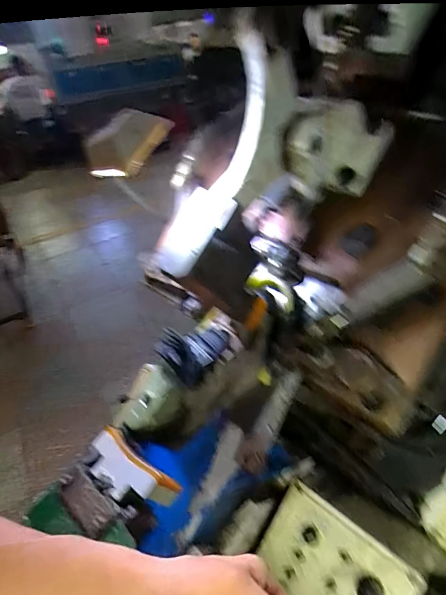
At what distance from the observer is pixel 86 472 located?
1.465 ft

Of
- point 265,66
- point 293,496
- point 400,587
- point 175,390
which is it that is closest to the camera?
point 265,66

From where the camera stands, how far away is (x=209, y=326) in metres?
0.530

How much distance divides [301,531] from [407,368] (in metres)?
0.397

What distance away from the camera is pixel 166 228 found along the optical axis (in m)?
0.462

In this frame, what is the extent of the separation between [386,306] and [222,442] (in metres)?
0.415

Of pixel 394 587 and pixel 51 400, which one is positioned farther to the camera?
pixel 51 400

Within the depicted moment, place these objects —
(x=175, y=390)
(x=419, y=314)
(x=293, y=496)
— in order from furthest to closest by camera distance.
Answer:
(x=293, y=496) → (x=175, y=390) → (x=419, y=314)

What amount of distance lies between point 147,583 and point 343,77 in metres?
0.577

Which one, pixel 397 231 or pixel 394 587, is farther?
pixel 394 587

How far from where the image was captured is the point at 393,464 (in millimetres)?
709

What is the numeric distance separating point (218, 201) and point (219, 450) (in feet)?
1.505

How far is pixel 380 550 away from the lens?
56.4 centimetres

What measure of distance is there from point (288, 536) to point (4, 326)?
2273mm

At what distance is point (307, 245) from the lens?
0.488 metres

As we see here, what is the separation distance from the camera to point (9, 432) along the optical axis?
1.754m

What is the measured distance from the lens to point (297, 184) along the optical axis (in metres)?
0.445

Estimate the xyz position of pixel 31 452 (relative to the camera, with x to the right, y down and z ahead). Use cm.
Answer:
(-87.5, 70.9, 168.4)

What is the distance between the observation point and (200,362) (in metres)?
0.466

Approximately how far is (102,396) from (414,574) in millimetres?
1659

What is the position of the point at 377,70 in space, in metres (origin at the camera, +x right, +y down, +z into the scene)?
(0.212, -0.312, 0.505)

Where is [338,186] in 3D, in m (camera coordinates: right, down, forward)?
(0.147, -0.141, 0.467)

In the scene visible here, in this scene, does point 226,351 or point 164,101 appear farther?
point 226,351
